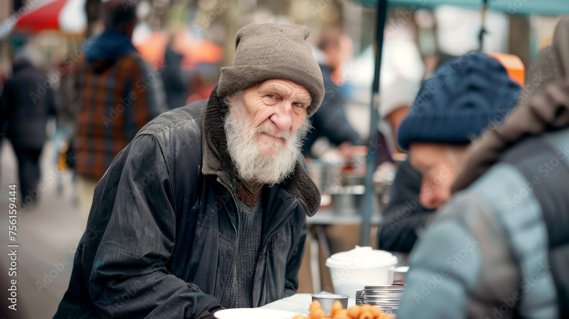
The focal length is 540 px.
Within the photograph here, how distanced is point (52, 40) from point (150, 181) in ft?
59.3

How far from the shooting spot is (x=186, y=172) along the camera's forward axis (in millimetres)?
2303

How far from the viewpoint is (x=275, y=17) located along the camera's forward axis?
1491 centimetres

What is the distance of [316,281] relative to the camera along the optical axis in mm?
4613

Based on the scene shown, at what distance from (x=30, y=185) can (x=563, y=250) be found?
8036mm

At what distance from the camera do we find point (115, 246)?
209 centimetres

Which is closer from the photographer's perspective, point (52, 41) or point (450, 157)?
point (450, 157)

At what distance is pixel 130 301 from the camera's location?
2102 millimetres

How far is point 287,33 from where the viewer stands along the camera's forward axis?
2.55 m

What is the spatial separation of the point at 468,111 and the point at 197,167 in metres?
1.26

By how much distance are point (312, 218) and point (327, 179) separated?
0.51 m

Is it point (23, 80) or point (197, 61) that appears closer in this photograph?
point (23, 80)

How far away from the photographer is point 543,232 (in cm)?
109

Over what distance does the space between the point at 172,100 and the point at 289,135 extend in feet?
18.0

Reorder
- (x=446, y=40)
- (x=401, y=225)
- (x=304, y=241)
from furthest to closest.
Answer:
(x=446, y=40) → (x=401, y=225) → (x=304, y=241)

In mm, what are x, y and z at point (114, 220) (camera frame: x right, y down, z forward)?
(-676, 243, 2125)

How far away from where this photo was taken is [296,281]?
297 centimetres

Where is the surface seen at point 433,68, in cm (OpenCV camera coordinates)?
(187, -114, 675)

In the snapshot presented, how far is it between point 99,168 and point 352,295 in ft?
9.61

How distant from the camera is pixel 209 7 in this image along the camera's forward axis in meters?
14.7

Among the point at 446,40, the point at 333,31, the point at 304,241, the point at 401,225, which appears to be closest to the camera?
the point at 304,241

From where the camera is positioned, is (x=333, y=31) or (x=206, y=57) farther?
(x=206, y=57)

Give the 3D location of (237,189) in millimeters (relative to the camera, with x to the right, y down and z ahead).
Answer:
(-223, 145, 2551)
